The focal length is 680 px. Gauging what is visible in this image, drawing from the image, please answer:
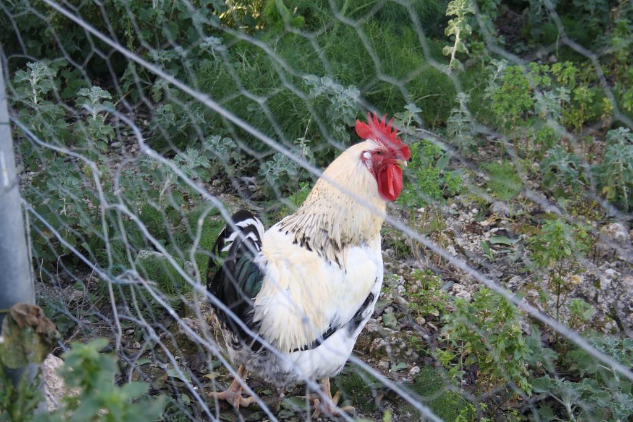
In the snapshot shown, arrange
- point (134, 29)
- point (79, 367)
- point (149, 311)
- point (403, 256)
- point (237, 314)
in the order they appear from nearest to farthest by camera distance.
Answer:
point (79, 367)
point (237, 314)
point (149, 311)
point (403, 256)
point (134, 29)

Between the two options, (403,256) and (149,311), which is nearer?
(149,311)

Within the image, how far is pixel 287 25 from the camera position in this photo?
4.14 metres

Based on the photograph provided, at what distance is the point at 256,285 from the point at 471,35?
305cm

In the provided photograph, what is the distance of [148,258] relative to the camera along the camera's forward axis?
117 inches

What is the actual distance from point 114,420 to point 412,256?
7.75 feet

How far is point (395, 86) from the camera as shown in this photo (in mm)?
4020

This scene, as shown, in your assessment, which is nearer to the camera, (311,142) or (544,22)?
(311,142)

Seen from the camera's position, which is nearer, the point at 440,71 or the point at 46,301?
the point at 46,301

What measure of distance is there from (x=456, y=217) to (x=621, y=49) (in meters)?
1.69

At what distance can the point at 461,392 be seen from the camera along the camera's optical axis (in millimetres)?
2621

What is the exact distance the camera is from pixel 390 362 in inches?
112

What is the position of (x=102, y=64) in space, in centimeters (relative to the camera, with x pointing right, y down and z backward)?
(-139, -95, -443)

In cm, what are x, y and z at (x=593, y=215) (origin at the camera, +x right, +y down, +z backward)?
(143, 2, -351)

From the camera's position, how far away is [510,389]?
2.61m

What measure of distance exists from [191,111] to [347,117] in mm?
927

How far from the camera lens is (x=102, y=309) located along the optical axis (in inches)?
114

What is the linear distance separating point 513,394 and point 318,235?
37.3 inches

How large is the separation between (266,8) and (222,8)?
0.88 ft

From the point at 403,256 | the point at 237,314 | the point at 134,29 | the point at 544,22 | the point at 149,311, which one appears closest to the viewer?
the point at 237,314

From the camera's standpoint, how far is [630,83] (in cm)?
423

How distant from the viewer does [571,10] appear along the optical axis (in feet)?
16.4

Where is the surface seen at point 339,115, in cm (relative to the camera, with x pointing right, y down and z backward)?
(12, -49, -349)
